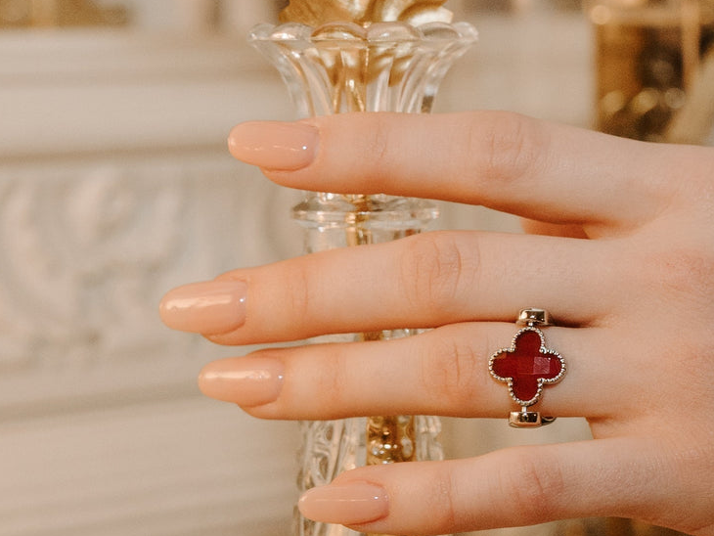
How much distance separates the camera from the red quatrefoil ring located at (528, 369), in centimetres? No need to be exact. Tell me briefly. 44 centimeters or so.
Quick one: depth of point (127, 290), in centimetres? No need to be exact. Tell me briefly. 69 centimeters, roughly.
What's the spatial distance between the red quatrefoil ring located at (528, 369) and point (608, 166), in centimetres? No need to be exact. Tell me briefly. Close to 4 centimeters.
Please report the distance between the lens and point (608, 166). (in centimetres) No need to be exact. Answer in a sentence. I'd estimate 45 centimeters.
Let me know the depth of point (333, 396). (in centimetres) No need to be exact. Answer in a sentence. Point (333, 396) sits about 44 centimeters away.
What's the distance from my viewpoint to point (398, 73), in centimetres? No need to be exact. Tell me briefly. 46 centimeters from the camera.
In the actual world, point (398, 73) is how far from point (333, 396), in centimetres? No need to be exact. Tell me briefly. 7 centimeters or so.
